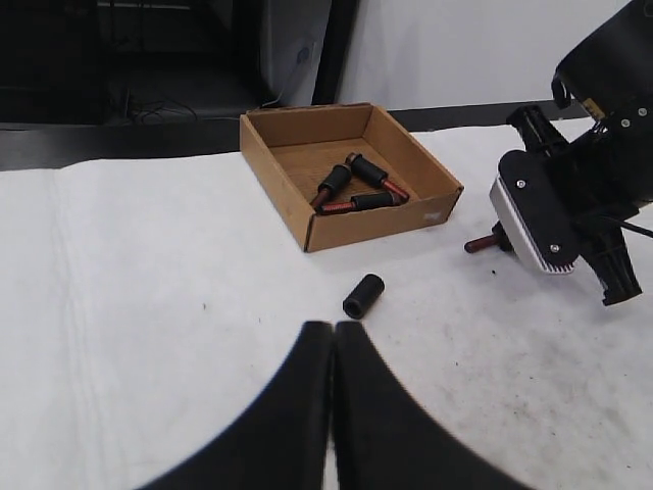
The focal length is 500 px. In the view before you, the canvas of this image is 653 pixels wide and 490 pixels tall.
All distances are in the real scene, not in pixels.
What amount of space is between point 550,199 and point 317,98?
1308 mm

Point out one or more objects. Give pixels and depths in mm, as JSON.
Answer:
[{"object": "white table", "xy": [153, 265], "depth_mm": 362}, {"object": "loose sleeve", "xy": [363, 295], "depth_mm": 358}]

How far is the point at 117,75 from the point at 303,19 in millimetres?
866

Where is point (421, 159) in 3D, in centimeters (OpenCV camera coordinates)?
(9.1, -6.1, 48.2)

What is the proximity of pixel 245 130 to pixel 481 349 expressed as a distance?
0.902 feet

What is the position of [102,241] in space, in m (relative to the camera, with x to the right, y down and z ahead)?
(-0.164, 0.013, 0.371)

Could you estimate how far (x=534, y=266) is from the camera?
31.4 cm

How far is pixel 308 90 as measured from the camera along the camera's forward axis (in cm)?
168.2

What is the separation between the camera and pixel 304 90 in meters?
1.709

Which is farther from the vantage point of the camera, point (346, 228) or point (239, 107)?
point (239, 107)

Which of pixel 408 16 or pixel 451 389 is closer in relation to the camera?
pixel 451 389

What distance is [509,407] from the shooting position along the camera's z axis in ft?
1.069

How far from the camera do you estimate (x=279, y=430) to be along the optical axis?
0.236ft

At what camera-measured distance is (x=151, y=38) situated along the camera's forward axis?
2215 millimetres

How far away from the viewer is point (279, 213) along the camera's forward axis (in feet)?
1.402

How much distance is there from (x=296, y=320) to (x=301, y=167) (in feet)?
0.607

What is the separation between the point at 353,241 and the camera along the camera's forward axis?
419mm

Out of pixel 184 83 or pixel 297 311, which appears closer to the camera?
pixel 297 311
